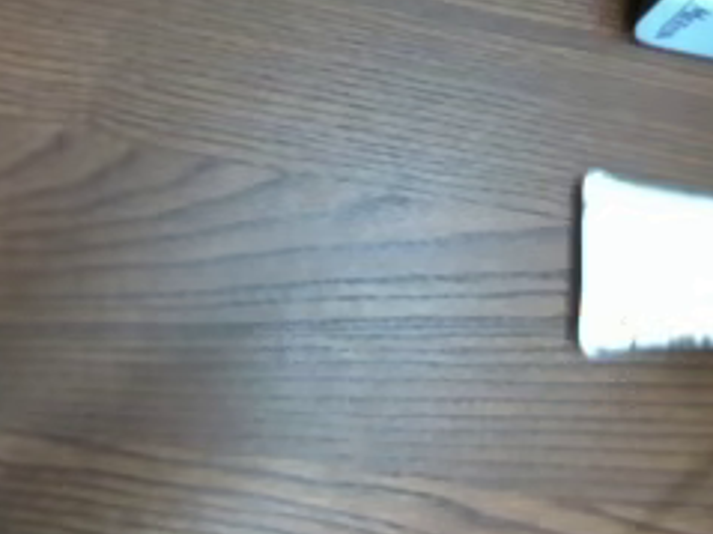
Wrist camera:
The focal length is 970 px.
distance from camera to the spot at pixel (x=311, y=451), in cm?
Approx. 41.1 centimeters.
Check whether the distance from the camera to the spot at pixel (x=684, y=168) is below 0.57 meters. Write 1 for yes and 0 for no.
1
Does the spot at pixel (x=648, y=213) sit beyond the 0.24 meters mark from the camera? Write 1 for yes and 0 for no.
1
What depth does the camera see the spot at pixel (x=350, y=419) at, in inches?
Approx. 16.3 inches.
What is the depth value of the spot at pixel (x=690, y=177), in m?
Approx. 0.453 meters.
